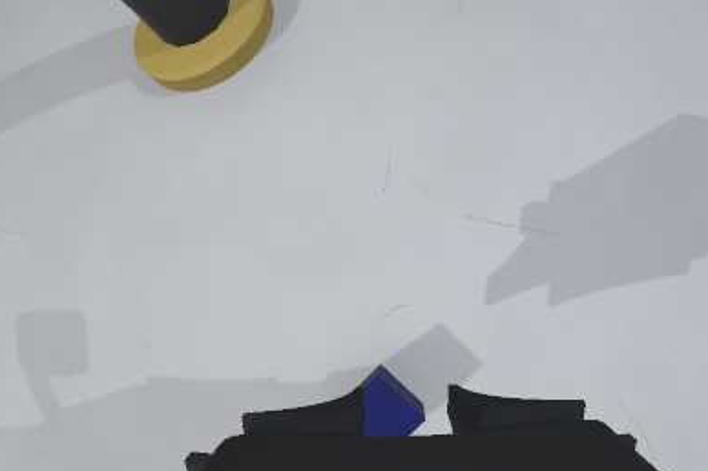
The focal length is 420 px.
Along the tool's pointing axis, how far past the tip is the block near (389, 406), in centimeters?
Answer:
2.3 centimeters
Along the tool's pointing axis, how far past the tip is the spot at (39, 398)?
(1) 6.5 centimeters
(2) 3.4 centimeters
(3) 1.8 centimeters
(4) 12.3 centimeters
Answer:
(1)
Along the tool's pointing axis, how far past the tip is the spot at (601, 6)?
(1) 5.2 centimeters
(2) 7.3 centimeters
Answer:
(2)
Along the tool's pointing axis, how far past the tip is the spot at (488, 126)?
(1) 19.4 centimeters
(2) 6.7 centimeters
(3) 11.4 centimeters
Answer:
(2)
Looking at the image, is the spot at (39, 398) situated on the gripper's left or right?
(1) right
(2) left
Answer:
(2)
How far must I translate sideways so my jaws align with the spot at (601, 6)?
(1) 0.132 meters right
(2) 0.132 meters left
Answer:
(1)
